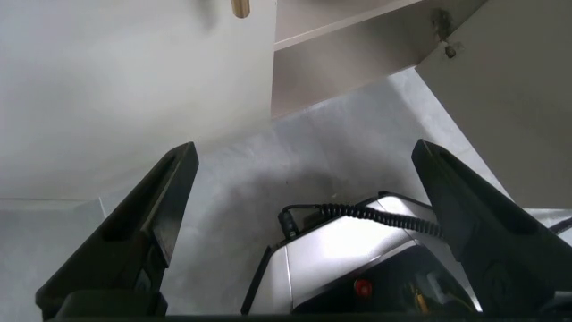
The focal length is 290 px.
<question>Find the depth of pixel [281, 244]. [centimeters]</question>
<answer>49 cm.</answer>
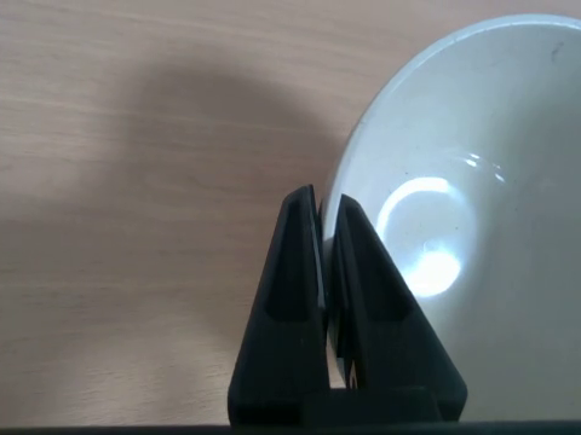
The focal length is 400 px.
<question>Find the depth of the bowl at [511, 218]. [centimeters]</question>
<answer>17 cm.</answer>
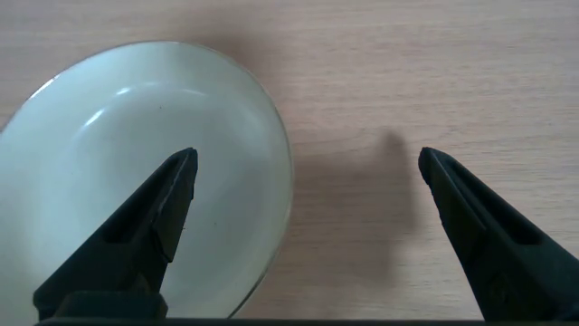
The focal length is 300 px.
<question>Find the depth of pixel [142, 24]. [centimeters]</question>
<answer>19 cm.</answer>
